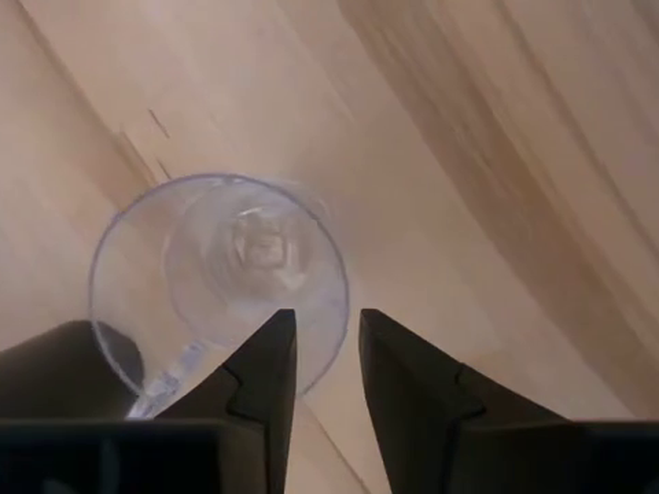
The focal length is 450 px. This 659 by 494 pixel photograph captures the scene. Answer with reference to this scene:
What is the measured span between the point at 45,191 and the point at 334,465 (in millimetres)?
186

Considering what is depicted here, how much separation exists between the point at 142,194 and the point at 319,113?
8.6 centimetres

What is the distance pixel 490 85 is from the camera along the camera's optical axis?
0.183 meters

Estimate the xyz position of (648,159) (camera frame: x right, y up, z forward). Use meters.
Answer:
(0.125, 0.034, 0.185)

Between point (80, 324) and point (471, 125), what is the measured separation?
0.640 ft

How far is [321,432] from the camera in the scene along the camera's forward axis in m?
0.208

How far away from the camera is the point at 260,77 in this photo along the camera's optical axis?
185 millimetres

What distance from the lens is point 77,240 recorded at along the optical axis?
0.198 m

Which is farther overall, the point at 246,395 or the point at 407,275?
the point at 407,275

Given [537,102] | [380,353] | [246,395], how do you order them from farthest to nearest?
[537,102], [380,353], [246,395]

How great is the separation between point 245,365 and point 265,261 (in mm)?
122

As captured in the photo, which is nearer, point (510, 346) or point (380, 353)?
point (380, 353)

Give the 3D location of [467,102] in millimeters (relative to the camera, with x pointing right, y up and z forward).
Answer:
(55, 58, 184)

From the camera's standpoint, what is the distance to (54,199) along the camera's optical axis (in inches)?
7.72

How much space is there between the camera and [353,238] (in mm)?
194

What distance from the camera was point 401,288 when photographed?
196 millimetres

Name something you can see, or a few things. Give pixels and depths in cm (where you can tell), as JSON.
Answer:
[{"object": "small clear cup", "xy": [221, 275]}, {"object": "rim wall", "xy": [339, 319], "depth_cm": 19.9}]

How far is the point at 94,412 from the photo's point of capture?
168mm
